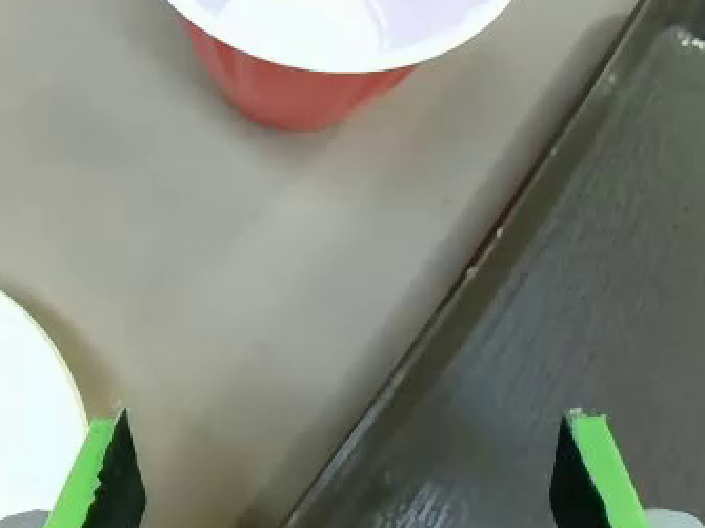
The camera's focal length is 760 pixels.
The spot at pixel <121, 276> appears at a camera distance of 245 mm.
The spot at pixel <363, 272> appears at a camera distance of 258 mm.
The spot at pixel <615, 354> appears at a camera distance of 262 mm.
